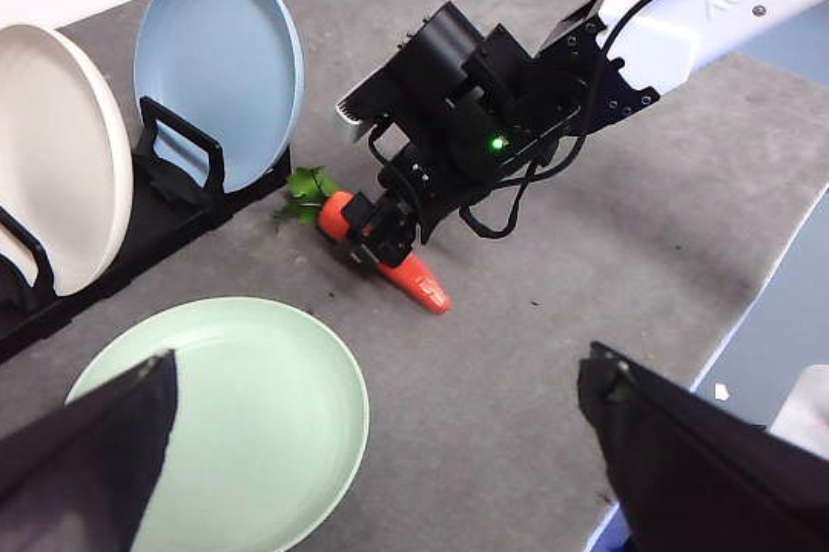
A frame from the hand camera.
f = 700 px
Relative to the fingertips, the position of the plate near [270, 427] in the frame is lower.
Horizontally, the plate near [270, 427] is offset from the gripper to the left.
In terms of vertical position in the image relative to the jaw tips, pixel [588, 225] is further up.
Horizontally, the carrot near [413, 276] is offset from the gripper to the right.
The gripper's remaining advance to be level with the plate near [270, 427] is 28.3 cm.
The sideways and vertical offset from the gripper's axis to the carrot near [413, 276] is 2.5 cm to the right and 16.1 cm down.
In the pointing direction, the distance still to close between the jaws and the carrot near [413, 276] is 39.5 cm.
